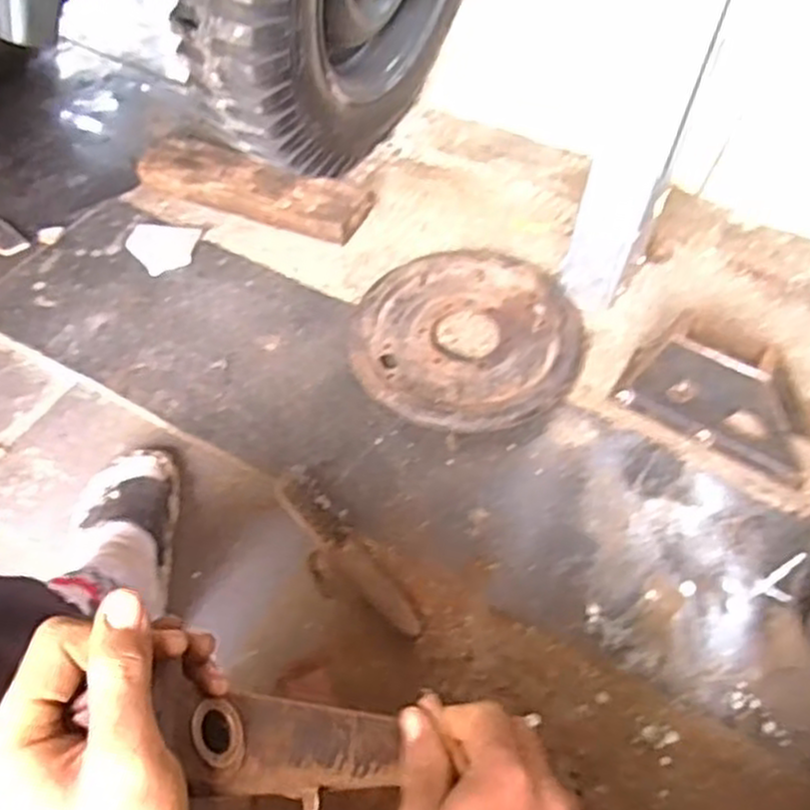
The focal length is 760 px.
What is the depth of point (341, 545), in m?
0.815
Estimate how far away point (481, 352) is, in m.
0.998
